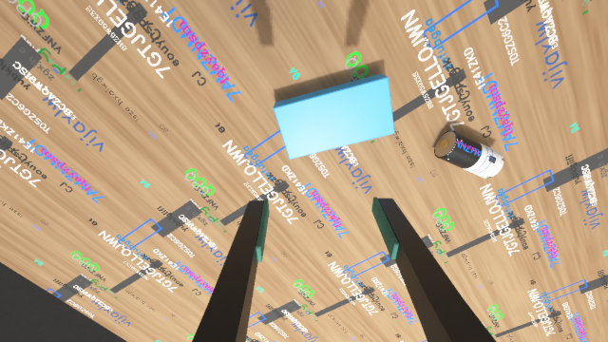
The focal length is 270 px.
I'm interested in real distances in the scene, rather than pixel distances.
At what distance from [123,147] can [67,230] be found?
12.8 cm

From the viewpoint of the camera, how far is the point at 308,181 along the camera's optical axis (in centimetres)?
26.4

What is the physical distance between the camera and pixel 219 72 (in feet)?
0.719

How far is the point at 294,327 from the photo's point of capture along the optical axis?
362mm

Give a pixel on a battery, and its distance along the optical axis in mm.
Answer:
(468, 154), 224 mm

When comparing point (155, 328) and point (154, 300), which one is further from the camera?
point (155, 328)

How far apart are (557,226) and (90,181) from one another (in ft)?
1.591

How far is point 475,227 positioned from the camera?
0.290 meters

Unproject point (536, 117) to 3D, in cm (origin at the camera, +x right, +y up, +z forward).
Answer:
(20.5, 4.7, 23.7)

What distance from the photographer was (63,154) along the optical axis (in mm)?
250

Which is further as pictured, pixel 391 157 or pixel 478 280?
pixel 478 280

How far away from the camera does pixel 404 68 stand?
0.219 meters

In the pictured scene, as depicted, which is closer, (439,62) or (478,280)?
(439,62)

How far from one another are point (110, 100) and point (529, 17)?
340 millimetres

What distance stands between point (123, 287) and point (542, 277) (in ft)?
1.663

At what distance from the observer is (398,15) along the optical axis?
20.2cm

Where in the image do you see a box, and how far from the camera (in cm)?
(335, 116), 21.4 cm

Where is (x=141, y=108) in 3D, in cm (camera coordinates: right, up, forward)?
(-14.0, 5.4, 23.2)

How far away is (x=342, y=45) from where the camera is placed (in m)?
0.211
